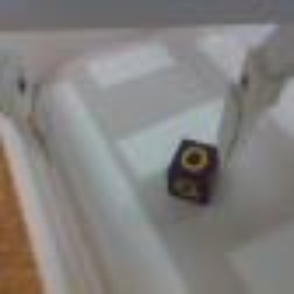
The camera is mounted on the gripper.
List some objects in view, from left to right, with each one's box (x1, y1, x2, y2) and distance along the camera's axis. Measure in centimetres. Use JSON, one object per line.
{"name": "white plastic tray", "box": [42, 28, 294, 294], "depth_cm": 37.7}
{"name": "purple cube", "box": [168, 140, 220, 203], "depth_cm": 28.7}

